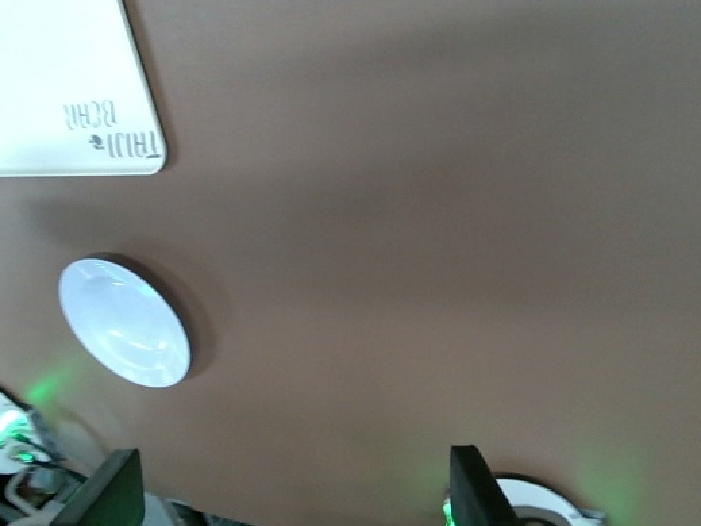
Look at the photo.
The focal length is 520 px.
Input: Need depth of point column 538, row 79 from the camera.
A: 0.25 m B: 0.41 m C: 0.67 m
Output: B: 0.41 m
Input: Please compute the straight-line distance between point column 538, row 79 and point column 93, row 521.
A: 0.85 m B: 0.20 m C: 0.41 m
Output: C: 0.41 m
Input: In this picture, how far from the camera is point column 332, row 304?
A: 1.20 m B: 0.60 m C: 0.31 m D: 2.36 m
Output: B: 0.60 m
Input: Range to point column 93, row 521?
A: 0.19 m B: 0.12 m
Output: B: 0.12 m
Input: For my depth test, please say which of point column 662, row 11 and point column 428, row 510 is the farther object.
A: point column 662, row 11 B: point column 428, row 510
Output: B: point column 428, row 510
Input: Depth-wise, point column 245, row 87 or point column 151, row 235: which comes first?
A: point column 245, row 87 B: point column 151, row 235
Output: A: point column 245, row 87
